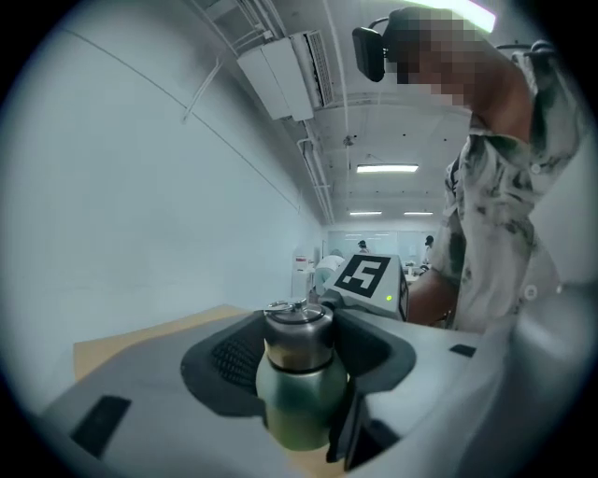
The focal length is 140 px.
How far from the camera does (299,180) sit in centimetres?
311.5

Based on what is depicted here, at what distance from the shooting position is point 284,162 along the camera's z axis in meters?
2.323

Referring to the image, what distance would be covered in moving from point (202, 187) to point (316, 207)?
437.6 centimetres

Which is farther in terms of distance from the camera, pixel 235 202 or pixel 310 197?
pixel 310 197

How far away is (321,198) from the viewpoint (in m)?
3.643

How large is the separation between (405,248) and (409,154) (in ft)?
12.684

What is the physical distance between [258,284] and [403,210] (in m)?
6.477

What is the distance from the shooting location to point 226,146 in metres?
1.051

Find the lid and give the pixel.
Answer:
(296, 334)

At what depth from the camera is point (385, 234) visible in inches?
208.69

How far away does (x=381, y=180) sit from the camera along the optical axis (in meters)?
4.073

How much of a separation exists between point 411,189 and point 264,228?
5595 millimetres

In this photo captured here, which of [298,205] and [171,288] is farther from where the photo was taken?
[298,205]

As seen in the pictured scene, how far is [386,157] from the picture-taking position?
2901 mm

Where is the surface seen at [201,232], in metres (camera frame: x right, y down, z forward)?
(-0.686, -0.050, 0.891)

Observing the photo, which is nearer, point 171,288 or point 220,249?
point 171,288

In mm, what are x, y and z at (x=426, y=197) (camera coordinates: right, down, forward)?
(5447, -1801, 4606)

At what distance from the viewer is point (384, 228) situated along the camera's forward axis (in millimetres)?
5352
